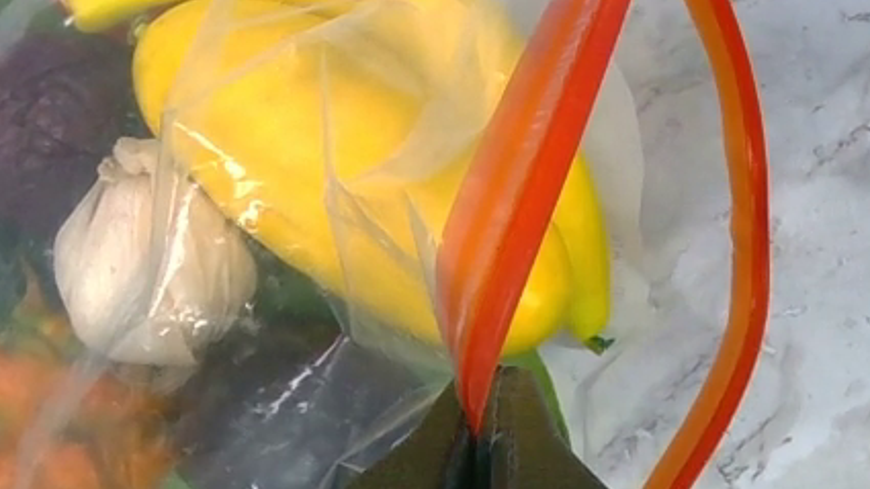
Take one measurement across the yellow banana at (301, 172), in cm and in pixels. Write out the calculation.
Real span: about 4.7 cm
Edges: (246, 228), (390, 84)
Span in the image = sqrt((390 - 246)^2 + (228 - 84)^2) = 204 px
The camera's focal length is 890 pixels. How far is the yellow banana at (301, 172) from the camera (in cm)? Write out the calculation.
Depth = focal length * real span / span in the image = 890 * 4.7 / 204 = 20.5 cm
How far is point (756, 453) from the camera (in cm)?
33.1
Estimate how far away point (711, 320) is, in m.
0.321
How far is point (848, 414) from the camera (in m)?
0.332
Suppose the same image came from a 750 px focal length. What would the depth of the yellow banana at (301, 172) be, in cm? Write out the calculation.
Depth = focal length * real span / span in the image = 750 * 4.7 / 204 = 17.3 cm
